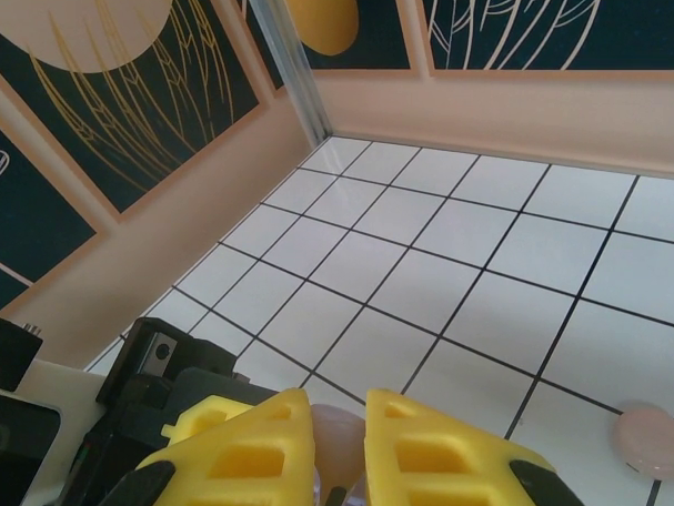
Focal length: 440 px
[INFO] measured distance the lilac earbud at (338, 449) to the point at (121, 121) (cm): 65.1
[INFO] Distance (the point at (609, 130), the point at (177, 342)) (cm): 57.4
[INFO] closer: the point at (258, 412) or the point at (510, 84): point at (258, 412)
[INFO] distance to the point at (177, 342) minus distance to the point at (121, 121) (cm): -44.8
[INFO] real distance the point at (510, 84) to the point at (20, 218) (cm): 66.3
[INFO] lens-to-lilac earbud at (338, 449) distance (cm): 9.1
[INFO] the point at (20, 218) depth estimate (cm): 55.6
